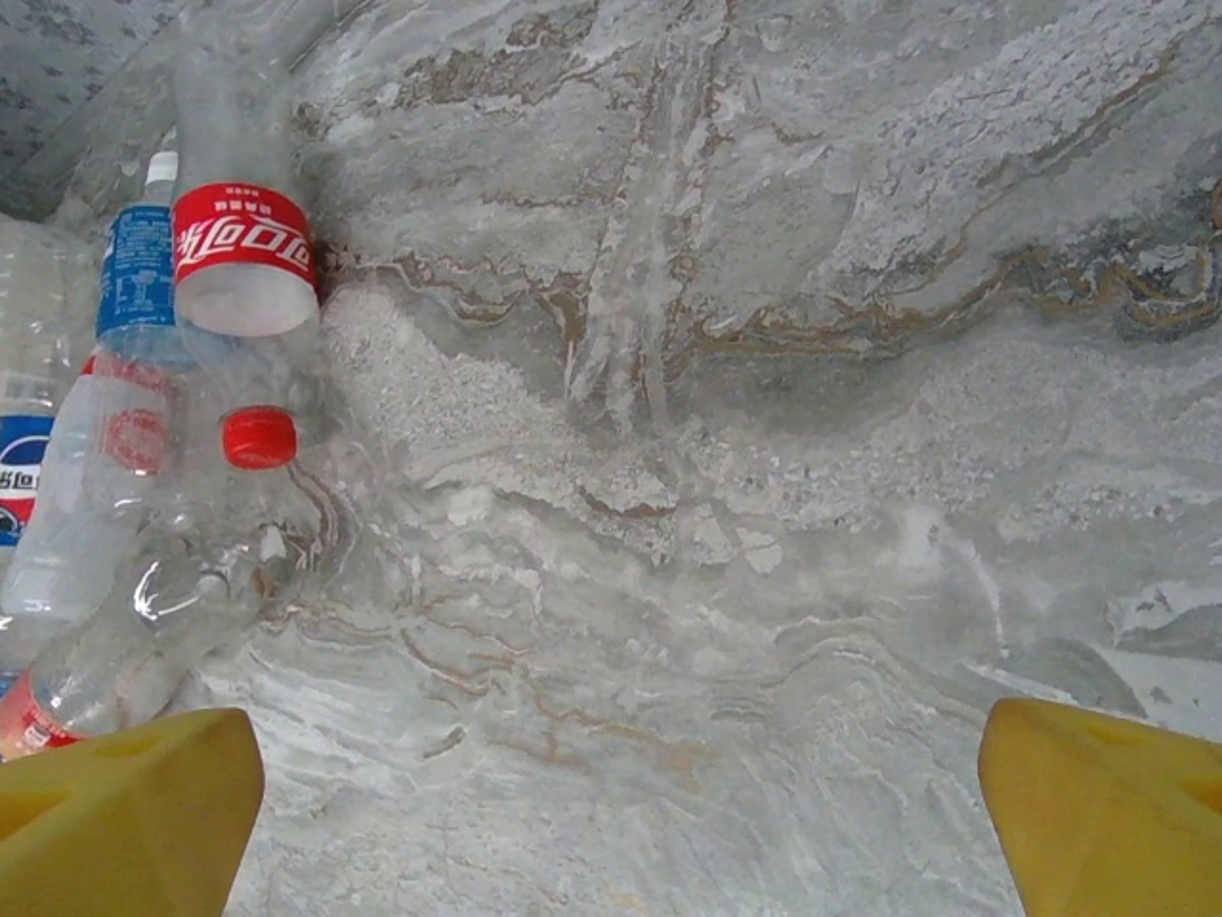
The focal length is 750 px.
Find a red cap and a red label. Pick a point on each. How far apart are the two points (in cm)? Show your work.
Red cap: at (260, 430), depth ≈ 32.2 cm
Red label: at (231, 220), depth ≈ 33.8 cm
Gap in the image plane ≈ 9.9 cm
Depth gap = 33.8 − 32.2 = 1.6 cm
Distance = √(gap in the image plane² + depth gap²) = √(9.9² + 1.6²) = 10.0 cm
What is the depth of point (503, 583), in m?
0.282
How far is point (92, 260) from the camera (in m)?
0.527
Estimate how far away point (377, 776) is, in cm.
30.2
